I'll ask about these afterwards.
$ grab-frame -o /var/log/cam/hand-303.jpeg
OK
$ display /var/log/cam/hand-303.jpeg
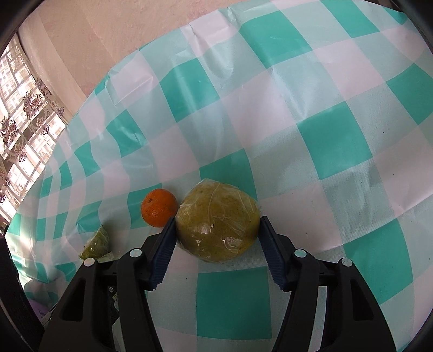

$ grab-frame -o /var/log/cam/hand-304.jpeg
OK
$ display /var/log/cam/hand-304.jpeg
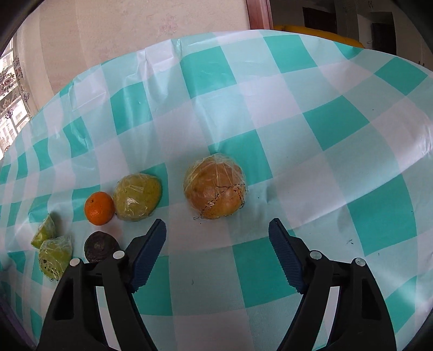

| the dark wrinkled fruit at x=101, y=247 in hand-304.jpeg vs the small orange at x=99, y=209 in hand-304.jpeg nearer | dark wrinkled fruit |
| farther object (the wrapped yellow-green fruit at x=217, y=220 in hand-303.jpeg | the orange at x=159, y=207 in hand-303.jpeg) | orange |
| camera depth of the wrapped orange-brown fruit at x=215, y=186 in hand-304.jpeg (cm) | 13.9 |
